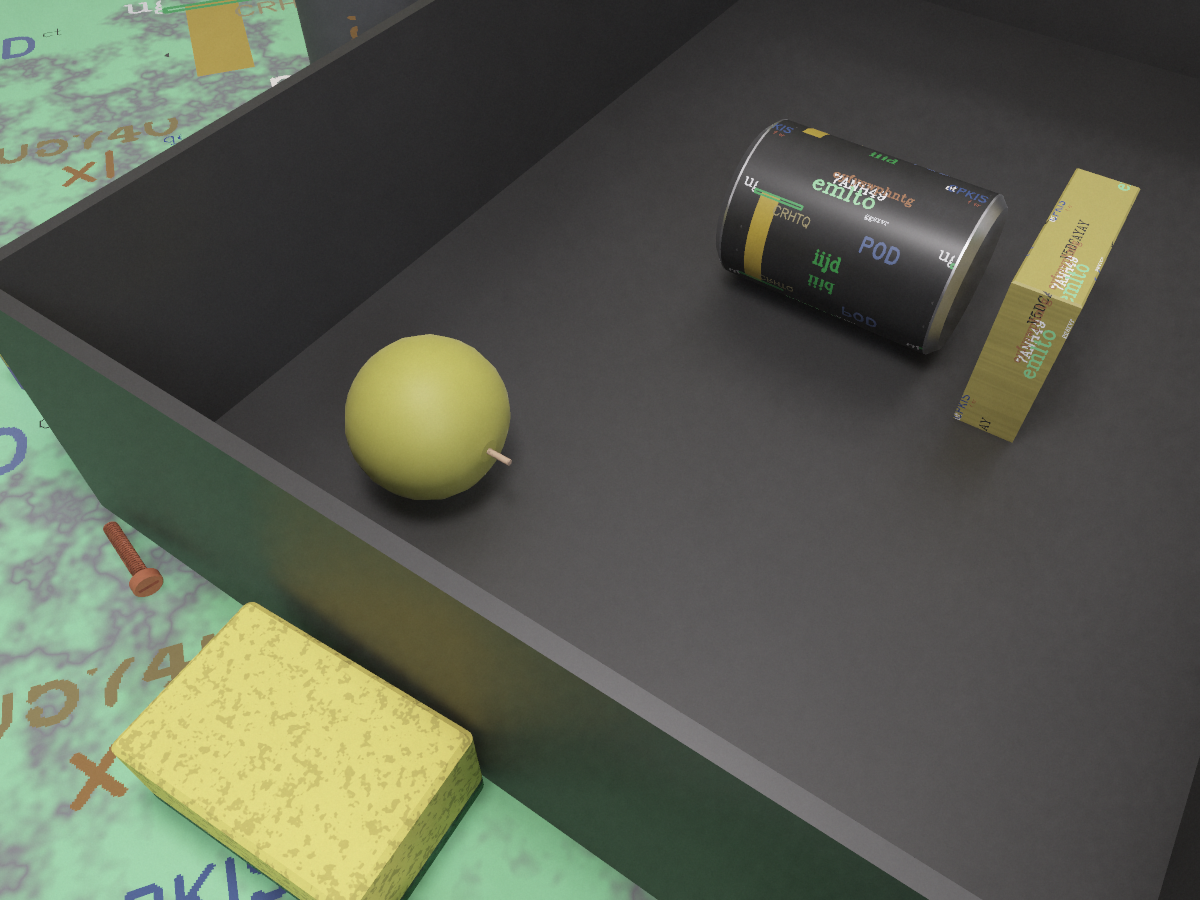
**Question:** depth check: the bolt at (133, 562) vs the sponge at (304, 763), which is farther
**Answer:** the bolt

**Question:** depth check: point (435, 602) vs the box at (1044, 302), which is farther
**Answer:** the box at (1044, 302)

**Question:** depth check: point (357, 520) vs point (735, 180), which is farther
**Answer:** point (735, 180)

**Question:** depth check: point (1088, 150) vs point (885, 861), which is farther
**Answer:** point (1088, 150)

